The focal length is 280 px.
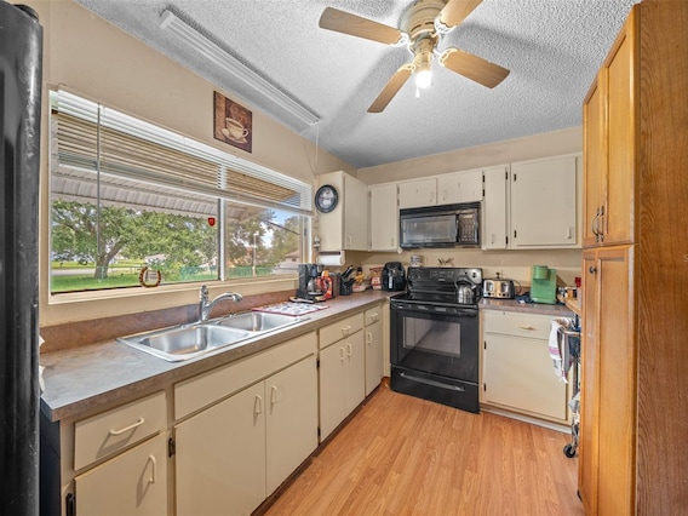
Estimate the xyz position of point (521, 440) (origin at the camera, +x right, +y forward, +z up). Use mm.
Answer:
(1233, 1961, -1269)

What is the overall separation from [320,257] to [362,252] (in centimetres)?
86

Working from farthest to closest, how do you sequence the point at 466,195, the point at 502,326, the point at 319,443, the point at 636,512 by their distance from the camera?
the point at 466,195 > the point at 502,326 > the point at 319,443 > the point at 636,512

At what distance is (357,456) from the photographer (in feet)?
5.85

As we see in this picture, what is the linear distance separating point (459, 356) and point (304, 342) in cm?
140

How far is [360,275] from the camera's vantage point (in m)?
3.08

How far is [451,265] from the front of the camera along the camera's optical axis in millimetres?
2991

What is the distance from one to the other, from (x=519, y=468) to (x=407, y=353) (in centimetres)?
105

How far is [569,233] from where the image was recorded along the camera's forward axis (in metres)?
2.31

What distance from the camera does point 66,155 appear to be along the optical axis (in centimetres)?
124

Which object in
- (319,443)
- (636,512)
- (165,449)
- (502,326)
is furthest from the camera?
(502,326)

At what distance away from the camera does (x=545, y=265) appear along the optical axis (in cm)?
258

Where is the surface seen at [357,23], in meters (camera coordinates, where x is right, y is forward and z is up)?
(0.05, 1.13, 0.95)

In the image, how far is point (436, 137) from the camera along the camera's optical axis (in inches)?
105

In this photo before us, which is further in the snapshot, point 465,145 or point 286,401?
point 465,145

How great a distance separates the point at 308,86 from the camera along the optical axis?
71.8 inches

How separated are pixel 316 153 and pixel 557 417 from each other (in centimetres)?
298

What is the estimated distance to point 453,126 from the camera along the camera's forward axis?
2436mm

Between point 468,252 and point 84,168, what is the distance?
303 centimetres

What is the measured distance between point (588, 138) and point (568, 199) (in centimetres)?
127

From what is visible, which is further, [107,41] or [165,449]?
[107,41]

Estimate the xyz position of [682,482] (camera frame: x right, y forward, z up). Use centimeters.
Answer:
(90, 75, -59)

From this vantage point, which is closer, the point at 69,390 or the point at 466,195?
the point at 69,390
